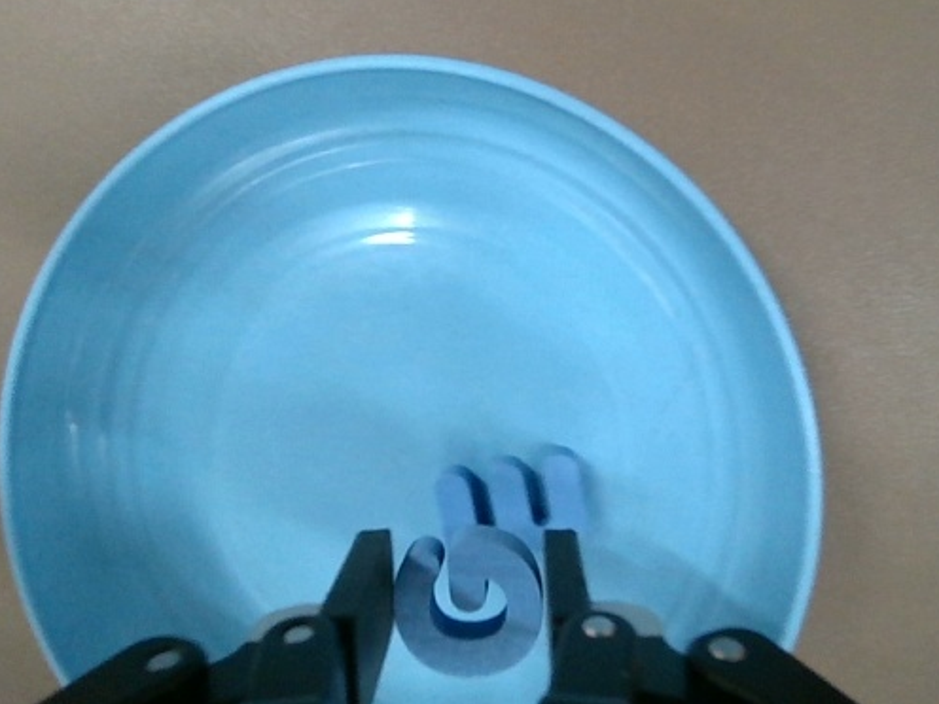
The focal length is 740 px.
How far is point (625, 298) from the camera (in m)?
0.178
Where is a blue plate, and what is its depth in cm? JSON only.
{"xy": [373, 273], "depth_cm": 18.9}
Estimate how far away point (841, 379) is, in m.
0.182
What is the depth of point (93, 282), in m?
0.179
